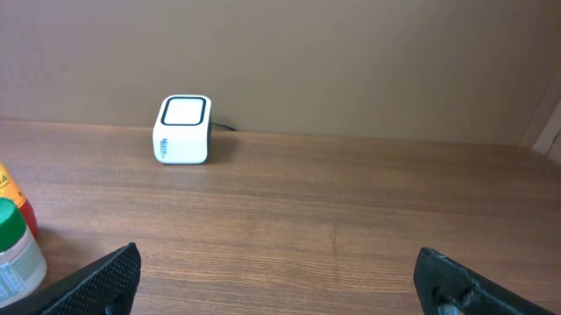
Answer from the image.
Estimate the depth separation of the white scanner at [183, 129] relative to the point at [82, 250].
Close to 16.2 cm.
Estimate the depth separation of the point at [212, 56] relative to the point at [39, 242].
Close to 24.1 cm.
Estimate the depth separation of the point at [530, 233] relative to the point at [71, 248].
Close to 6.0 cm.
distance camera the point at [305, 190]
Around 44.1 cm.
does the point at [122, 189] exceed 20 cm in distance from the camera
yes
